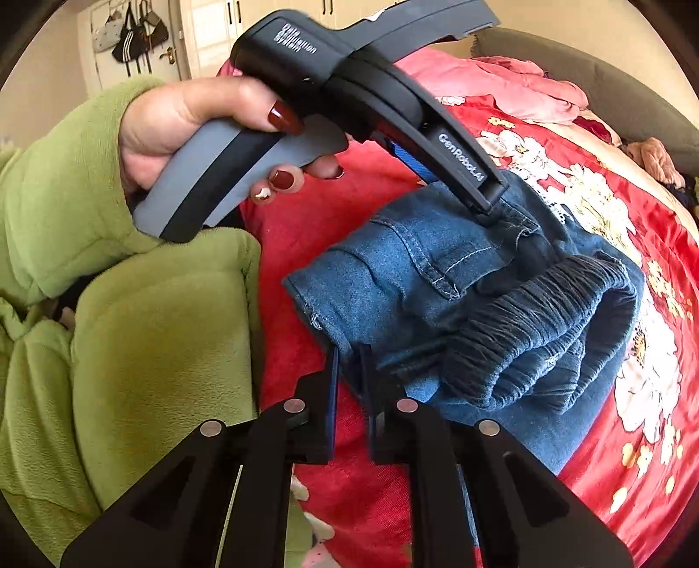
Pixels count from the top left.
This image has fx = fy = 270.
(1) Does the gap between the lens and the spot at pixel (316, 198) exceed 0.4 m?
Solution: No
